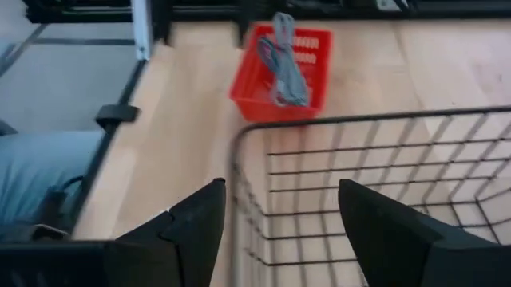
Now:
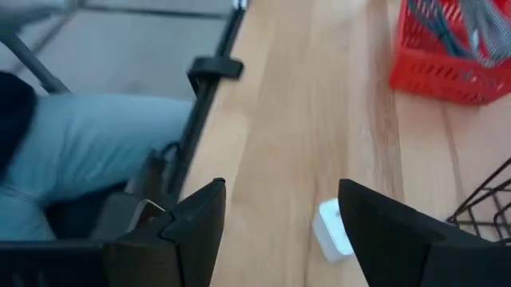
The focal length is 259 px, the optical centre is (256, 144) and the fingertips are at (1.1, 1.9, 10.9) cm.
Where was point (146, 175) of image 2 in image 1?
[45, 208]
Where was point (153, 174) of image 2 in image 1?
[52, 206]
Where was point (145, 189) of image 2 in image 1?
[42, 217]
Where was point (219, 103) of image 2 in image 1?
[117, 142]
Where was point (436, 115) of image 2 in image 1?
[275, 136]
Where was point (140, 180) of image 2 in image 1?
[40, 212]
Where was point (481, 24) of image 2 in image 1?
[278, 82]
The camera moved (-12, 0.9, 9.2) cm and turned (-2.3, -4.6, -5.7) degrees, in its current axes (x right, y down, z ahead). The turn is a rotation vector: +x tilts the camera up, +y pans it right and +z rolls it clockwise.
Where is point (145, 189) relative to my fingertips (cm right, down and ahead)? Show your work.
Match in image 1: (42, 217)
Lens distortion: small
Corrected for the turn = (42, 217) rotated by (2.3, 4.6, 5.7) degrees = (71, 183)
Disparity in x = 71 − 145 = -74 px
Pixels from centre = 71 − 256 = -185 px
Depth = (focal length × move right − pixels from centre × move ahead) / disparity = (259 × (-12) − (-185) × 9.2) / (-74) = (-3108 − (-1702)) / (-74) = -1406 / (-74) = 19.0 cm
Right of the camera = (x − centre x) × depth / focal length = (145 − 256) × 19.0 / 259 = -8.1 cm
Down from the camera = (y − centre y) × depth / focal length = (189 − 144) × 19.0 / 259 = 3.3 cm
From the fingertips = (right, down, depth) − fingertips = (-8.1, 3.3, 19.0) − (1.1, 1.9, 10.9) = (-9.2, 1.4, 8.1) cm
Between the fingers? no
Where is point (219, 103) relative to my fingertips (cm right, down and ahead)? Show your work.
Match in image 1: (117, 142)
Lens distortion: small
Corrected for the turn = (117, 142) rotated by (2.3, 4.6, 5.7) degrees = (144, 120)
Disparity in x = 144 − 219 = -75 px
Pixels from centre = 144 − 256 = -112 px
Depth = (focal length × move right − pixels from centre × move ahead) / disparity = (259 × (-12) − (-112) × 9.2) / (-75) = (-3108 − (-1030.4)) / (-75) = -2077.6 / (-75) = 27.7 cm
Right of the camera = (x − centre x) × depth / focal length = (219 − 256) × 27.7 / 259 = -4.0 cm
Down from the camera = (y − centre y) × depth / focal length = (103 − 144) × 27.7 / 259 = -4.4 cm
From the fingertips = (right, down, depth) − fingertips = (-4.0, -4.4, 27.7) − (1.1, 1.9, 10.9) = (-5.1, -6.3, 16.8) cm
Between the fingers? no
